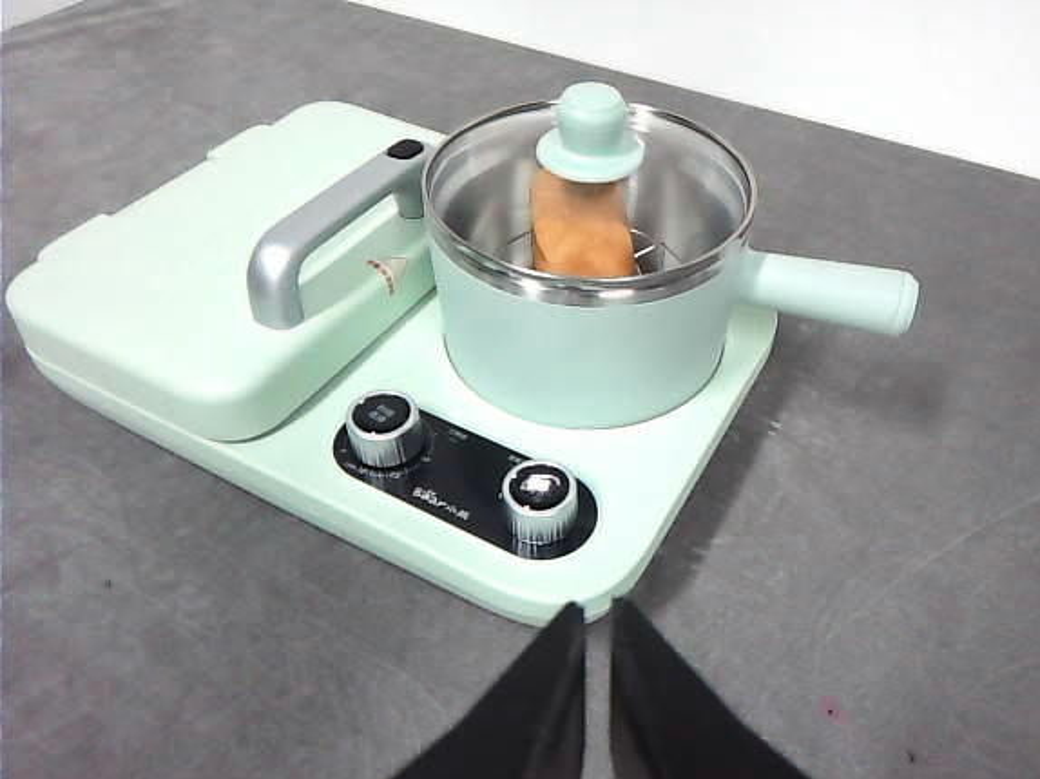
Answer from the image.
the lid width:
0.101 metres.
the lid maximum length:
0.156 metres.
Euclidean distance the potato at column 580, row 229 to the lid at column 595, row 165:
0.030 metres.
